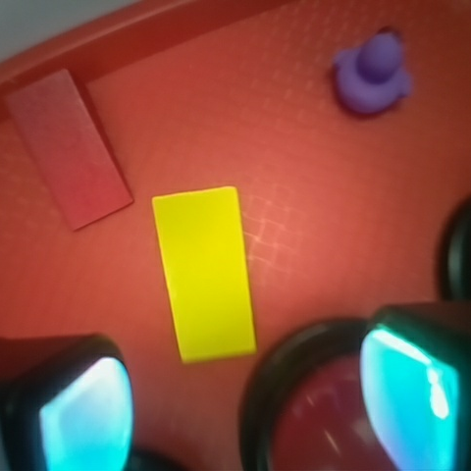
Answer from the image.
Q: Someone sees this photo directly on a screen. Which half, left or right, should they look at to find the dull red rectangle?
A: left
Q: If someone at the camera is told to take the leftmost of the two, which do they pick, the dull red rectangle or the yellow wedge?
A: the dull red rectangle
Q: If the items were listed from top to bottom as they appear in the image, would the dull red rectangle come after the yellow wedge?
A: no
